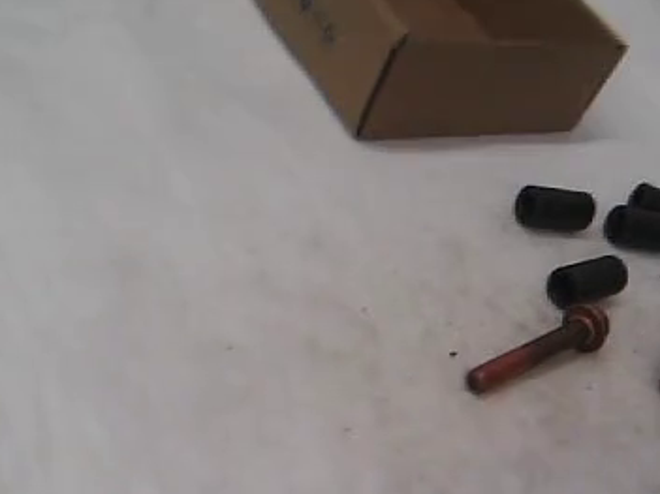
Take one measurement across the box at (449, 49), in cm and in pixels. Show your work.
Physical size ≈ 16.4 cm
Endpoints: (286, 49), (625, 49)
Size in the image = 625 − 286 = 339 px
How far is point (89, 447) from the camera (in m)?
0.253
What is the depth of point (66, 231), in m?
0.301
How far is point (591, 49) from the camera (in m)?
0.446
